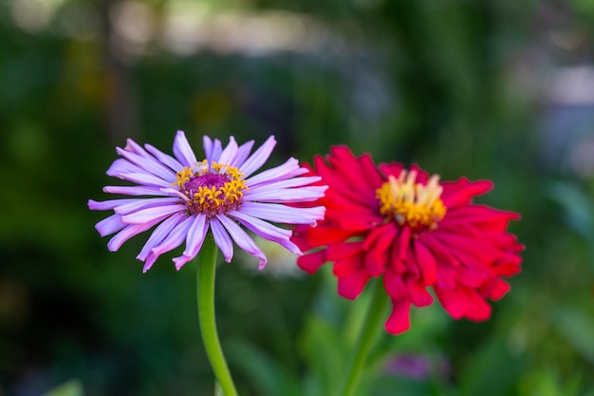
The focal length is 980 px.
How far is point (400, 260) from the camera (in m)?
0.256
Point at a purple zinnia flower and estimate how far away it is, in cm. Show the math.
Location: (206, 199)
Edge pixels: (88, 201), (322, 196)
Span in the image = √((322 - 88)² + (201 - 196)²) = 234 px
Physical span ≈ 5.9 cm
Depth = focal length × physical span / span in the image = 980 × 5.9 / 234 = 24.7 cm
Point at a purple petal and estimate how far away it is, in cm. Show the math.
Location: (284, 213)
Edge pixels: (240, 209), (323, 216)
Span in the image = √((323 - 240)² + (216 - 209)²) = 83 px
Physical span ≈ 2.0 cm
Depth = focal length × physical span / span in the image = 980 × 2.0 / 83 = 23.6 cm
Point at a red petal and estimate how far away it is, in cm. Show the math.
Location: (463, 191)
Edge pixels: (441, 198), (491, 183)
Span in the image = √((491 - 441)² + (198 - 183)²) = 52 px
Physical span ≈ 1.6 cm
Depth = focal length × physical span / span in the image = 980 × 1.6 / 52 = 30.2 cm
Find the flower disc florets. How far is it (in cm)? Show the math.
Location: (211, 188)
Edge pixels: (172, 184), (247, 190)
Span in the image = √((247 - 172)² + (190 - 184)²) = 75 px
Physical span ≈ 1.9 cm
Depth = focal length × physical span / span in the image = 980 × 1.9 / 75 = 24.8 cm
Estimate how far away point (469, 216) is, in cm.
28.5
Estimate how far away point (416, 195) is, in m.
0.289
